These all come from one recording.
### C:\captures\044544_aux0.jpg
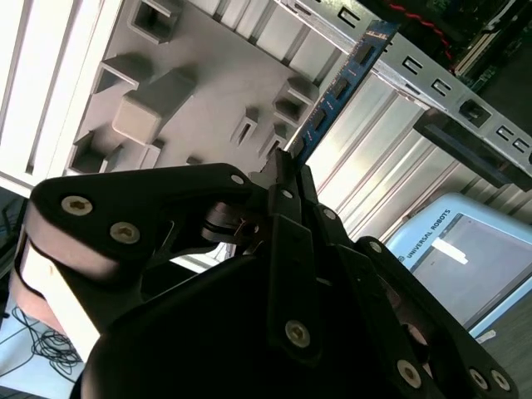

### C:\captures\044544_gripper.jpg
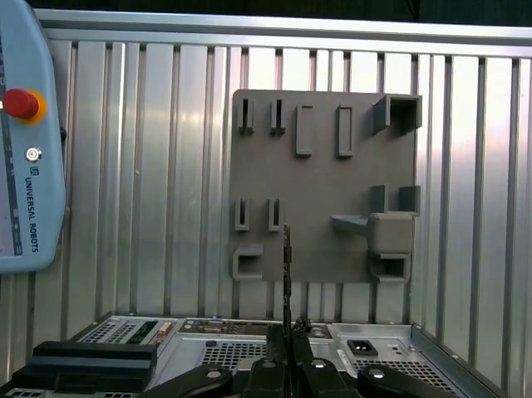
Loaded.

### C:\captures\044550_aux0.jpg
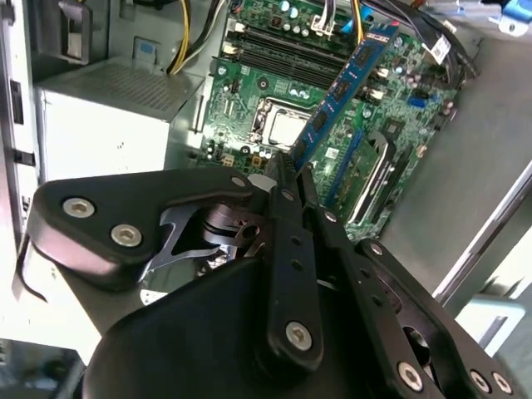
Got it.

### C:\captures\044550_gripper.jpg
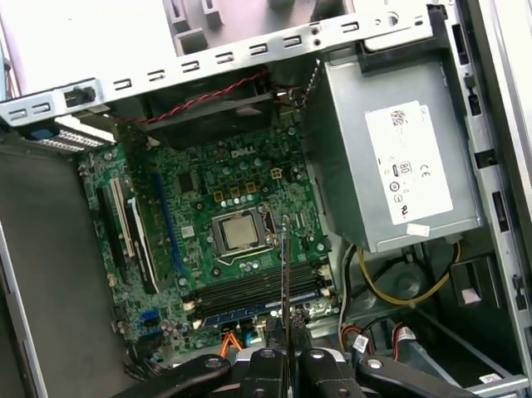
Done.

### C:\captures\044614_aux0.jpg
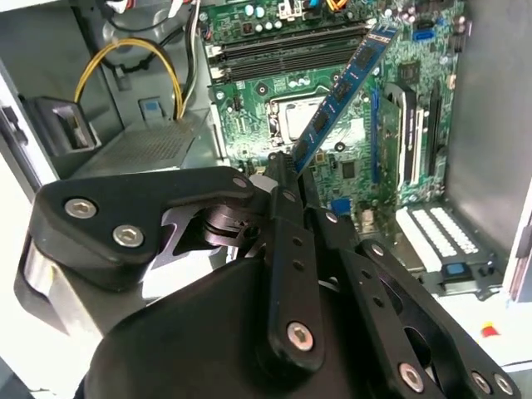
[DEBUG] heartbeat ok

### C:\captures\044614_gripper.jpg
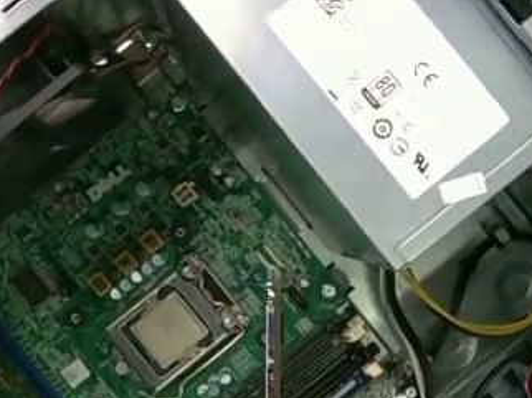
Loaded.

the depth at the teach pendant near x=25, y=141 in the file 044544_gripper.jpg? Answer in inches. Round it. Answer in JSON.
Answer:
{"answer_in": 13}
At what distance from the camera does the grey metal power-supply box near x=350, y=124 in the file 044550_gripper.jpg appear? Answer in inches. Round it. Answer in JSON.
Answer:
{"answer_in": 9}
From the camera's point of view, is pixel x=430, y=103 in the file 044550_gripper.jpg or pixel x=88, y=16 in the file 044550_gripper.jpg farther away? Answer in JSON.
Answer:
{"answer": "pixel x=88, y=16 in the file 044550_gripper.jpg"}
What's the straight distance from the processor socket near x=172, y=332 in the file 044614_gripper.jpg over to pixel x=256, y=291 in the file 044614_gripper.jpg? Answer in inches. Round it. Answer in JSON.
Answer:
{"answer_in": 2}
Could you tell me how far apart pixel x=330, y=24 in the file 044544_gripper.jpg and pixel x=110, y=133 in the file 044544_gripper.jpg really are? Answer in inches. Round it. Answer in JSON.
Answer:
{"answer_in": 11}
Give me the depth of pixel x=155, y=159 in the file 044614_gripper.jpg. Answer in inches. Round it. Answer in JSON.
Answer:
{"answer_in": 14}
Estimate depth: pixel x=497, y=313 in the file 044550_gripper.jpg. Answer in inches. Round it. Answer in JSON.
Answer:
{"answer_in": 9}
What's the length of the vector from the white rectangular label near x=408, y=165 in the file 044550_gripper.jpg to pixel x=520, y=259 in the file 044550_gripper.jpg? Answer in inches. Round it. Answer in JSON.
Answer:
{"answer_in": 4}
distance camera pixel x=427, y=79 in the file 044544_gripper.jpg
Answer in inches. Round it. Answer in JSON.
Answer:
{"answer_in": 15}
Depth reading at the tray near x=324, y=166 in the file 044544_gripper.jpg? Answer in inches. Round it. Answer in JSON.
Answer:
{"answer_in": 15}
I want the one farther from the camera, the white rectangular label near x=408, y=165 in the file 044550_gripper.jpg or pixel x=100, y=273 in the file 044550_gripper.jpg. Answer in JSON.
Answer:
{"answer": "pixel x=100, y=273 in the file 044550_gripper.jpg"}
